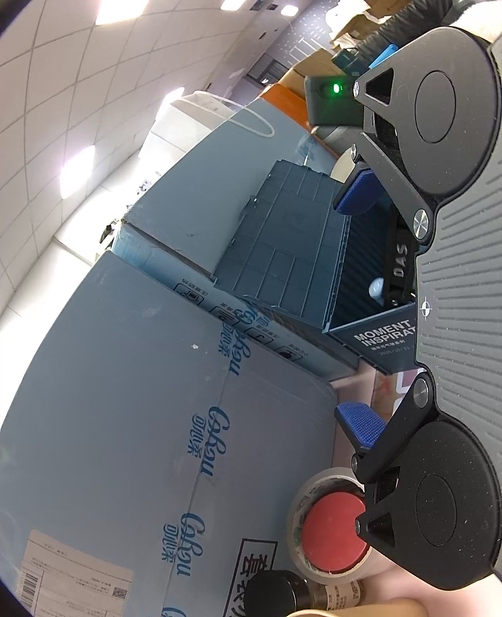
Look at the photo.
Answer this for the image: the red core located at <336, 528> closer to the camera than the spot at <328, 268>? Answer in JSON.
{"estimate": true}
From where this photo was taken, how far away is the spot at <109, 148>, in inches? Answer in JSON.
{"estimate_in": 126.7}
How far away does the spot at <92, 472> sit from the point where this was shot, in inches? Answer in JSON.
{"estimate_in": 5.3}
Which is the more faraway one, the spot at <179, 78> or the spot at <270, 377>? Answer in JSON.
{"estimate": "spot at <179, 78>"}
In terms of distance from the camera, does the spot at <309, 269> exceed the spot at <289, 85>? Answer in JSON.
{"estimate": false}
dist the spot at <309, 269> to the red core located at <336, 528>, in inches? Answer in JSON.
{"estimate_in": 8.4}
